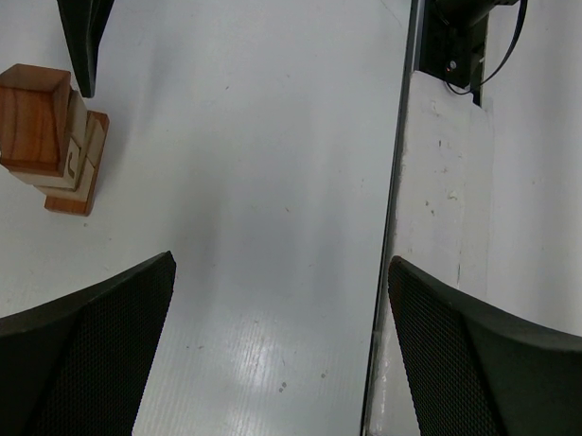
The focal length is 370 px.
Give me the range from the camera to the tower at (49, 139). A rough figure will do.
~8 inches

Give the depth of point (443, 271) relative to the camera. A rough figure will do.
~16 inches

Which is more close to camera, point (117, 281) or point (362, 195)?
point (117, 281)

What's the spatial distance between point (117, 281) and the tower at (49, 139)? A rough figure will do.
~6 inches

